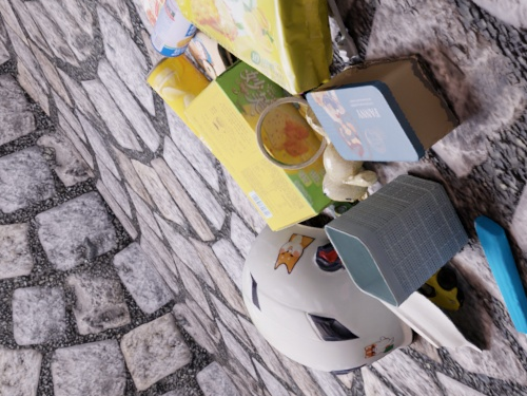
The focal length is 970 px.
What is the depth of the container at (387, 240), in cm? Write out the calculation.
Edges: (348, 274), (453, 204)
Real span ≈ 13.1 cm
Span in the image = √((453 - 348)² + (274 - 204)²) = 126 px
Depth = focal length · real span / span in the image = 970 · 13.1 / 126 = 100.8 cm
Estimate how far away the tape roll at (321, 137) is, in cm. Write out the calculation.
Edges: (270, 102), (308, 167)
Real span ≈ 8.9 cm
Span in the image = √((308 - 270)² + (167 - 102)²) = 75 px
Depth = focal length · real span / span in the image = 970 · 8.9 / 75 = 115.1 cm
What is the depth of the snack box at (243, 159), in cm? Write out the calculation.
Edges: (214, 79), (320, 213)
Real span ≈ 22.1 cm
Span in the image = √((320 - 214)² + (213 - 79)²) = 171 px
Depth = focal length · real span / span in the image = 970 · 22.1 / 171 = 125.4 cm
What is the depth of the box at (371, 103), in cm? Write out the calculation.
Edges: (333, 144), (435, 81)
Real span ≈ 11.7 cm
Span in the image = √((435 - 333)² + (144 - 81)²) = 120 px
Depth = focal length · real span / span in the image = 970 · 11.7 / 120 = 94.6 cm
